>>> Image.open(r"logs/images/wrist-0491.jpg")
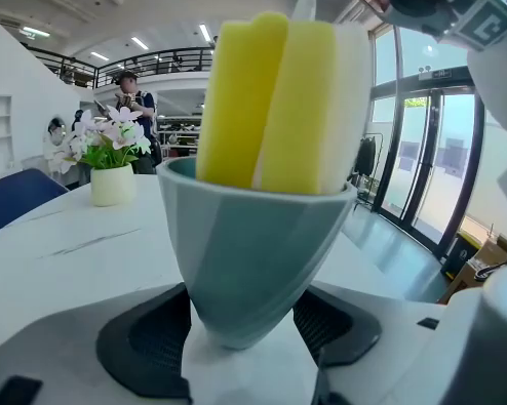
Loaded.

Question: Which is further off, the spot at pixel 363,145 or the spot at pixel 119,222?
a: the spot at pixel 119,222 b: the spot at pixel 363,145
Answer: b

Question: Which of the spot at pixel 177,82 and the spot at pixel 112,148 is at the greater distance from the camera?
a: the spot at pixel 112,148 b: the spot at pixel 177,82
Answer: b

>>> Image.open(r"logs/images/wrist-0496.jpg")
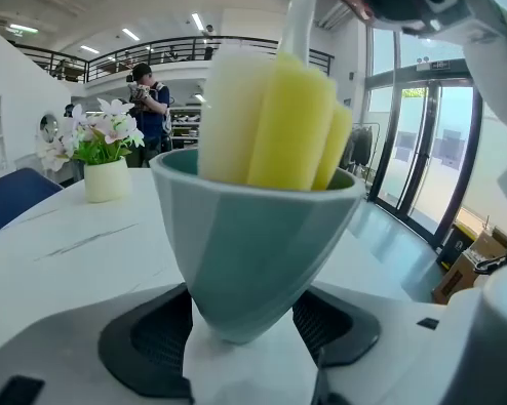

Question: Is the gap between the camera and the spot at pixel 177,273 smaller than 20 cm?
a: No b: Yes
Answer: b

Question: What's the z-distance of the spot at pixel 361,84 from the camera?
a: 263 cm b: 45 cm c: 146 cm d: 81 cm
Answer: a

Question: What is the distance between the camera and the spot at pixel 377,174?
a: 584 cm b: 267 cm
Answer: b

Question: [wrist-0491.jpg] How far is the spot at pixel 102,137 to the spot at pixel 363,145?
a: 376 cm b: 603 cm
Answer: a

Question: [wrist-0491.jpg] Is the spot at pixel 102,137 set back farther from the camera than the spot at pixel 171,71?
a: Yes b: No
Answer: b

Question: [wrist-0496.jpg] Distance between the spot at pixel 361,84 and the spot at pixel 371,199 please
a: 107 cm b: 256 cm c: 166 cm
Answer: b

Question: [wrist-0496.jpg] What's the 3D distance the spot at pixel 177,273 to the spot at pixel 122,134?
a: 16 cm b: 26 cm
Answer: b

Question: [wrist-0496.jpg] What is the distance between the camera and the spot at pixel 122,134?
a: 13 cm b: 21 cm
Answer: b

